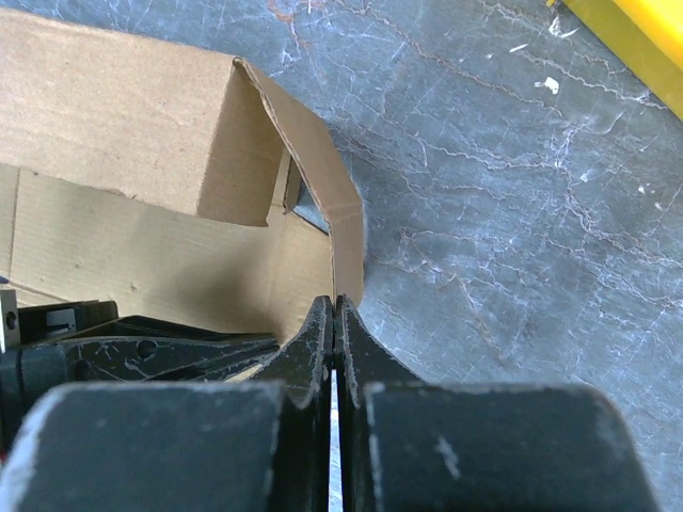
Of pixel [177, 166] and pixel [374, 164], which has the smaller depth? Answer in JSON. Answer: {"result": "pixel [177, 166]"}
Of pixel [425, 118] and pixel [207, 123], which has the smaller depth? Answer in JSON. Answer: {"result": "pixel [207, 123]"}
Of pixel [620, 110] and pixel [64, 90], which has the smaller depth? Answer in JSON. Answer: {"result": "pixel [64, 90]"}
Guess how far pixel [378, 68] is from the lens. I need it in centimetres. Answer in JSON. Answer: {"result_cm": 21}
Give an estimate of the distance between pixel [64, 90] and pixel [177, 166]. I need it in centimetres. Answer in JSON. Answer: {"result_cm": 4}
